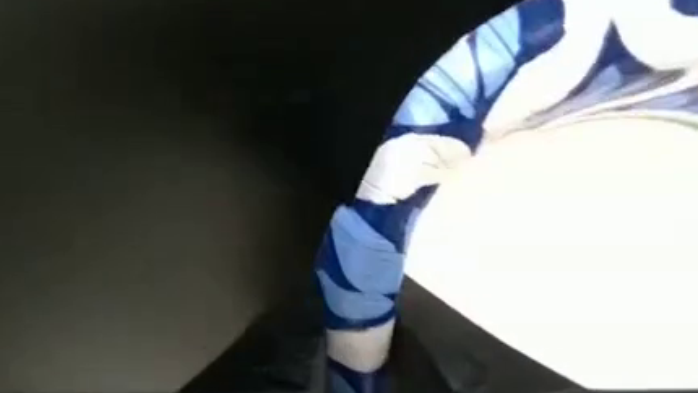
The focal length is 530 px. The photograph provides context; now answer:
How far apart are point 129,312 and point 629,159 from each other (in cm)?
12.9

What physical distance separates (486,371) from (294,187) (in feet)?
0.230

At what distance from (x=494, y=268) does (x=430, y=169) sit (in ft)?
0.198

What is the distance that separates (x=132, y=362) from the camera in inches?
5.94

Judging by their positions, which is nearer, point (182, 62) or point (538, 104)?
point (538, 104)

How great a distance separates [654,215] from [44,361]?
167mm

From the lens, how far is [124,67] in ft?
0.347

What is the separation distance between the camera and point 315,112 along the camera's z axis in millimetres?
115

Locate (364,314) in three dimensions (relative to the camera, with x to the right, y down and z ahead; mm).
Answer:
(2, 17, 78)

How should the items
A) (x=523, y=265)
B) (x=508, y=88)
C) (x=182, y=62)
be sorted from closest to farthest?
(x=508, y=88), (x=182, y=62), (x=523, y=265)

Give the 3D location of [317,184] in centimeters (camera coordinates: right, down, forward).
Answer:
(-0.8, -0.3, 12.4)

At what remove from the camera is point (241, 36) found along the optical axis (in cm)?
10.5

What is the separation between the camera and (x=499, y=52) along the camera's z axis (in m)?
0.073

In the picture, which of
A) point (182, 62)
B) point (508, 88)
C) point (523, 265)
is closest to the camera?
point (508, 88)

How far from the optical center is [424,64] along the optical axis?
0.111 metres

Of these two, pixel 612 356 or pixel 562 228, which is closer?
pixel 562 228

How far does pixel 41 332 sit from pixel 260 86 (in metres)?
0.096

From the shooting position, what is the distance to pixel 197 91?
11.0 centimetres

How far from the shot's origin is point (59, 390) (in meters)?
0.155

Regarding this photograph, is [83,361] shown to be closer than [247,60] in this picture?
No

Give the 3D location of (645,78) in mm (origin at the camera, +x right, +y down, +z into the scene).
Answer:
(43, -17, 81)

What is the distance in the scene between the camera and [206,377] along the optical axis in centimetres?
6.1
